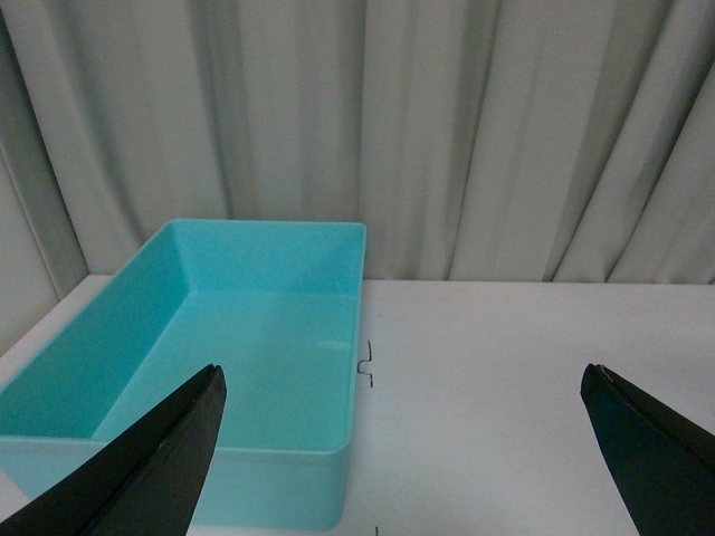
**What distance is the teal bin located at column 67, row 380 from the camera at in cm?**
36.5 centimetres

**Compute the depth of the point at column 466, row 134 in camera coordinates. (Unit: cm)**
51.4 centimetres

**Need depth of the point at column 70, row 518 from the camera. (Unit: cm)**
5.9 centimetres

**How much is the distance from the point at column 466, row 134 to the teal bin located at column 67, row 380 in cm?**
46.7 centimetres

**Need to know the nearer one: the point at column 625, row 198 or the point at column 435, row 374.**
the point at column 435, row 374

**I want to know how far the point at column 321, row 176 is from the camera. (Unit: cm)**
53.9 centimetres

**Could you estimate how far the point at column 56, row 206 is from the camera in cm?**
56.2 centimetres

